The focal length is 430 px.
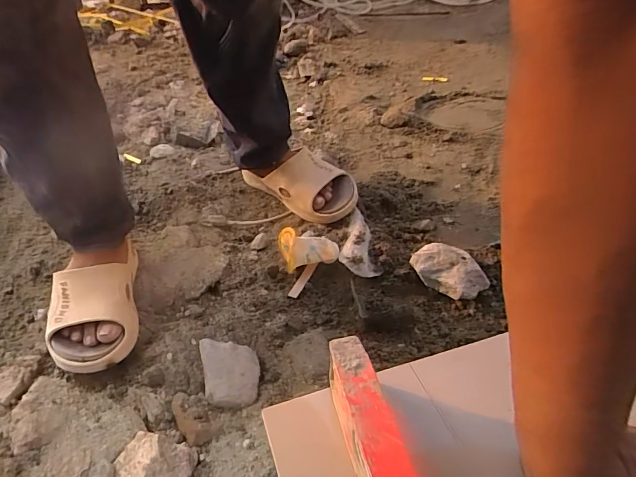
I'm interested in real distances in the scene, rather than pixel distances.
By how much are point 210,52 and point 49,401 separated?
1.668 feet

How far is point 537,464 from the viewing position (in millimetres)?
240

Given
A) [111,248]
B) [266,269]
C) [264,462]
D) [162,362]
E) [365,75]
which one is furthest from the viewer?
[365,75]

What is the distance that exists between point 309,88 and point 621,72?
105.7 cm

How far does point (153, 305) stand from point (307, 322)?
22.7cm

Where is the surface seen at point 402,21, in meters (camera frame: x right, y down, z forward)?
(0.275, -0.722, 1.538)

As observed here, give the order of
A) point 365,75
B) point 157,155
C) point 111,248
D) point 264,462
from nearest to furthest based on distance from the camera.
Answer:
point 264,462 → point 111,248 → point 157,155 → point 365,75

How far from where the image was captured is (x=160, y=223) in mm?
761

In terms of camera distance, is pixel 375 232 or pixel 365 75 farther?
pixel 365 75

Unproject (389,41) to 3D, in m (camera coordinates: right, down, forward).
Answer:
(0.208, -0.583, 1.365)

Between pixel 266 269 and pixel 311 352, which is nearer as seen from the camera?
pixel 311 352

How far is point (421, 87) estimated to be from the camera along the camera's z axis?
3.584ft

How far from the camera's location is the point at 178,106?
112.9 cm

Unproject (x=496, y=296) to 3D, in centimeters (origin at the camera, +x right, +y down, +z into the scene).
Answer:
(24.5, 8.4, 61.1)

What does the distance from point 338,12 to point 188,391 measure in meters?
1.46

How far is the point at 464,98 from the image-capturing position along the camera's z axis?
1025 millimetres

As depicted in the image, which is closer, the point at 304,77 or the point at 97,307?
the point at 97,307

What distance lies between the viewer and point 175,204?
0.78 metres

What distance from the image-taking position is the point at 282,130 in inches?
28.30

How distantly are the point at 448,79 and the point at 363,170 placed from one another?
46.1cm

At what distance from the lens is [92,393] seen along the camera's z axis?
0.49m

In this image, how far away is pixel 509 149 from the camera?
0.647ft

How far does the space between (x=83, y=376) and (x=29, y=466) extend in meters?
0.11
